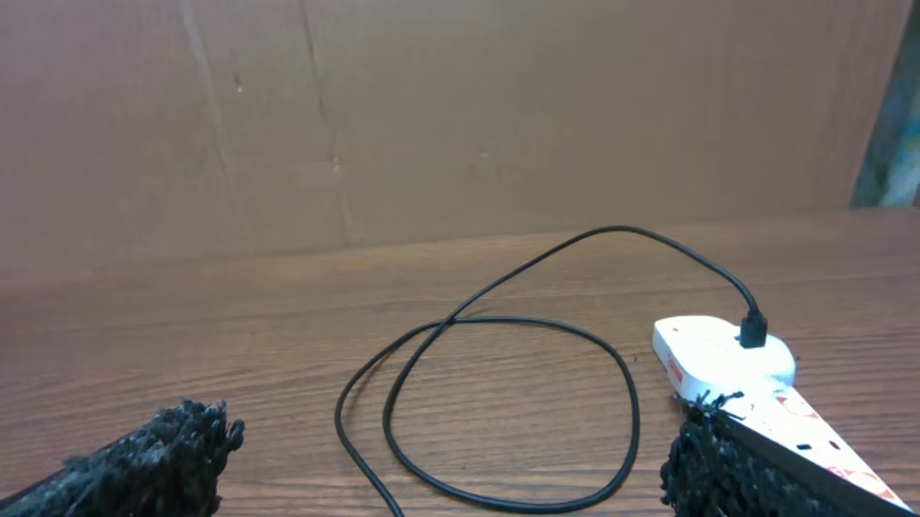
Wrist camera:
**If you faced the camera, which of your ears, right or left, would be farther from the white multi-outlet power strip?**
Right

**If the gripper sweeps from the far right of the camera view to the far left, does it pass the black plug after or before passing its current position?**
Before

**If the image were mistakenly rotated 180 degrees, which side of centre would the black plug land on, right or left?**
Left

